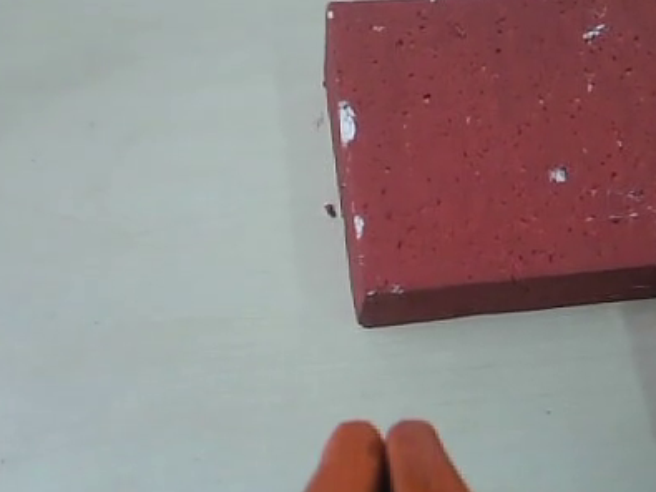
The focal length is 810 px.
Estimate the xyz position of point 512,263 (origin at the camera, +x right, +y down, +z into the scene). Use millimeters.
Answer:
(65, 6, 287)

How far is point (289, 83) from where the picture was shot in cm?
36.6

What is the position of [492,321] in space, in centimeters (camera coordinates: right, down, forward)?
(6.7, 3.1, 33.1)

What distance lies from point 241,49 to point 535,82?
0.134 metres

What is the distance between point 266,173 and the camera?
349 mm

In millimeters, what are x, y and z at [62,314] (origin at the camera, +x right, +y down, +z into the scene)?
(-102, 27, 322)

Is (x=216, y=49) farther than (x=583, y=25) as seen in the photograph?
Yes

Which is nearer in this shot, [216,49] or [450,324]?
[450,324]

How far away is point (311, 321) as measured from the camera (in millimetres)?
327

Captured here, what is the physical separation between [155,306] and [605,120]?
18.9 centimetres

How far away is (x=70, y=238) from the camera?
334mm

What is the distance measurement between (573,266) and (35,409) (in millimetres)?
204

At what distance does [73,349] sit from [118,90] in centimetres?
11.4

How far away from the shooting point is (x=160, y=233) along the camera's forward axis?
0.337 metres

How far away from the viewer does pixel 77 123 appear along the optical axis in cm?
35.2

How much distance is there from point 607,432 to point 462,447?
0.059 metres

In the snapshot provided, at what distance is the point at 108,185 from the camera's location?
343 mm

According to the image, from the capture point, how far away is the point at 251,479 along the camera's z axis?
30.4 centimetres

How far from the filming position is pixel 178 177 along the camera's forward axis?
34.6 centimetres

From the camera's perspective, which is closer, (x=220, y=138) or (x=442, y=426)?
(x=442, y=426)

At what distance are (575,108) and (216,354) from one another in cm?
16.8
